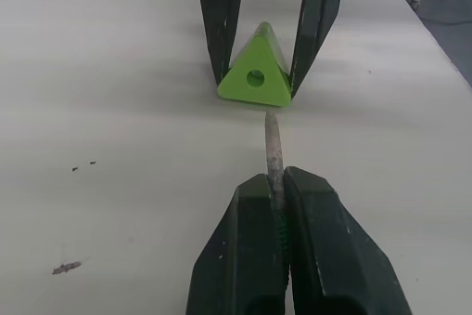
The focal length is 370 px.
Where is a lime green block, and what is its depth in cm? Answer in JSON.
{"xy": [256, 78], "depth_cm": 16.1}
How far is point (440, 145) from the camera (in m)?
0.152
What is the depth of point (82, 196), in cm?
12.1
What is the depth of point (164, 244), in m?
0.109
